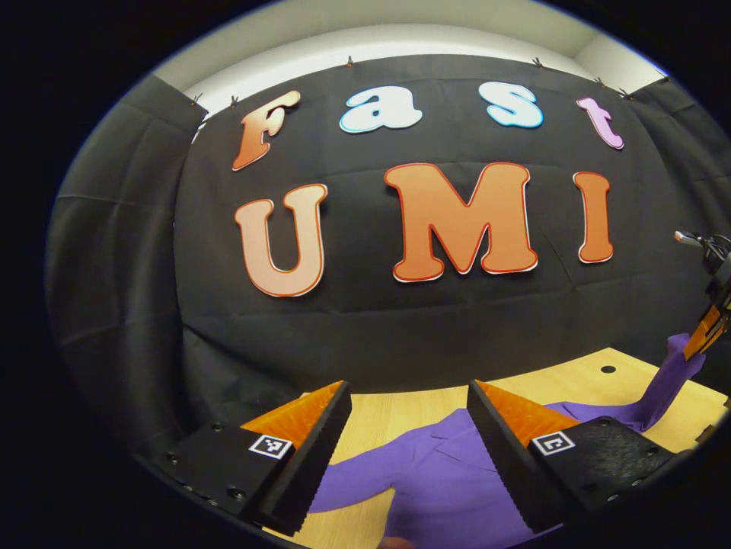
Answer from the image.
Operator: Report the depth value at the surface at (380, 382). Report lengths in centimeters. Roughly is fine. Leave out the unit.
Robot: 70
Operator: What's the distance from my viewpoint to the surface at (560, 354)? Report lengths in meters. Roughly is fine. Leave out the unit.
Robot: 0.57
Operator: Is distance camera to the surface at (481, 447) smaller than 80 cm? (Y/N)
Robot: Y
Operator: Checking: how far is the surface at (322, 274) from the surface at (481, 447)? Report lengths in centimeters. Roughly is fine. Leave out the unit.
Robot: 62
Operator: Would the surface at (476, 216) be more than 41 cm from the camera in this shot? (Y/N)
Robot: Y
